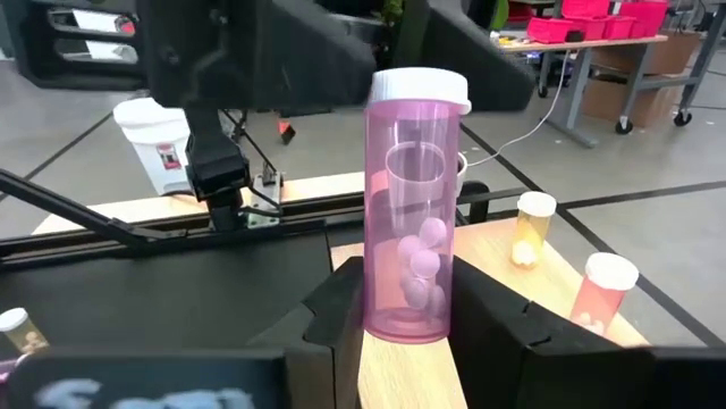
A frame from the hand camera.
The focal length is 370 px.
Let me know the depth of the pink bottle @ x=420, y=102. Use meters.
0.08 m or so.
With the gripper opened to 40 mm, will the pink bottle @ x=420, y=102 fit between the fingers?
Yes
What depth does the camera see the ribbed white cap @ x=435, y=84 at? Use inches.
It's 3 in away.
